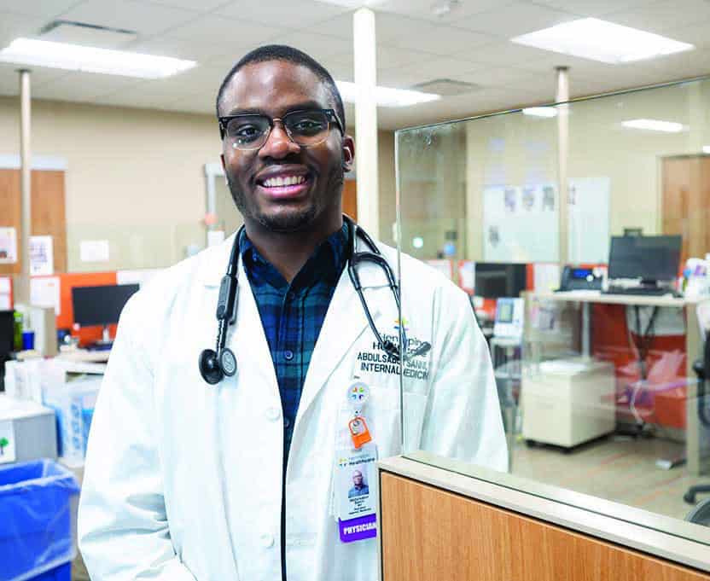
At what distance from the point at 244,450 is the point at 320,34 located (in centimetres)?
370

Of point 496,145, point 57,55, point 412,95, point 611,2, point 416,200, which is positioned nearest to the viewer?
point 416,200

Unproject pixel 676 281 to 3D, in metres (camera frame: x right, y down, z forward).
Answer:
(1.83, -0.05, 4.30)

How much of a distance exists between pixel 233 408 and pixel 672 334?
13.4 ft

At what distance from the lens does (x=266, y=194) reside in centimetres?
111

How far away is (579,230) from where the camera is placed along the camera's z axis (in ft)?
18.6

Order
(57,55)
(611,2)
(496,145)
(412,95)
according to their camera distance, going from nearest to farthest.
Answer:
(496,145), (611,2), (57,55), (412,95)

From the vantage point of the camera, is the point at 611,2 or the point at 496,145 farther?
the point at 611,2

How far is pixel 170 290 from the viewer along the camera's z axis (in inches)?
47.9

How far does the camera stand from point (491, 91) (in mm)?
6184

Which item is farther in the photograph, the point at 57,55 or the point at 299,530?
the point at 57,55

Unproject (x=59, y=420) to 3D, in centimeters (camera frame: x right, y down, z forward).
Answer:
(-108, 47, 276)

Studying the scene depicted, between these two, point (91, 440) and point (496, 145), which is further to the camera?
point (496, 145)

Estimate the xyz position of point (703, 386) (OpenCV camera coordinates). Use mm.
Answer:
(1955, 536, 4238)

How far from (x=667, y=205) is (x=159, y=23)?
2.85 metres

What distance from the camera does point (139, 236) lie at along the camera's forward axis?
5.92 m

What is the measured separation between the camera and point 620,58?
5.24 m

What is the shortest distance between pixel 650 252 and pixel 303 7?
2.43 m

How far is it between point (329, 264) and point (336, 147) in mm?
201

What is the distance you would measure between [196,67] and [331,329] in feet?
14.4

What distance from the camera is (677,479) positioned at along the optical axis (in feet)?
13.0

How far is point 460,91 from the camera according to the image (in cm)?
610

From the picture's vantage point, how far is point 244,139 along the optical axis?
1121mm
